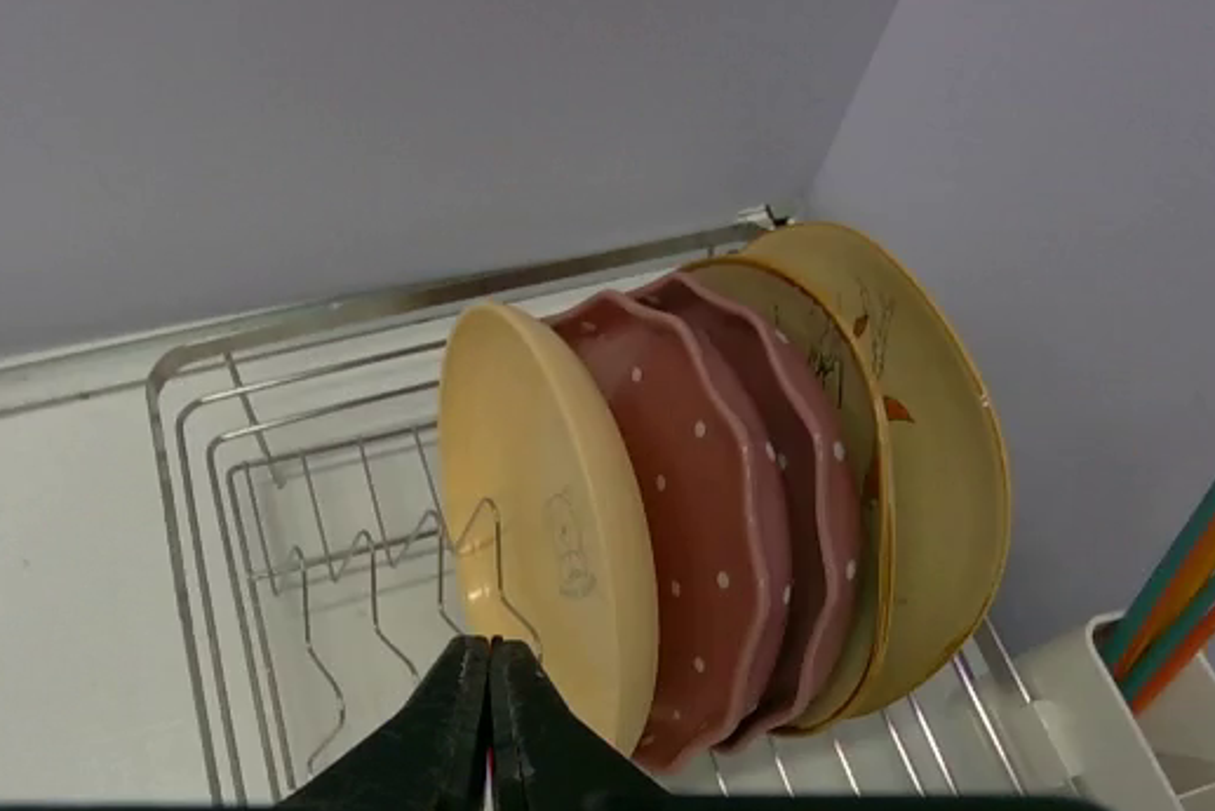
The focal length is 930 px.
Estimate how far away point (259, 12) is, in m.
0.387
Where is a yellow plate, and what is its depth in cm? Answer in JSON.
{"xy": [950, 497], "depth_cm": 30.1}
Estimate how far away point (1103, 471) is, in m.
0.415
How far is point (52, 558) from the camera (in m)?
0.482
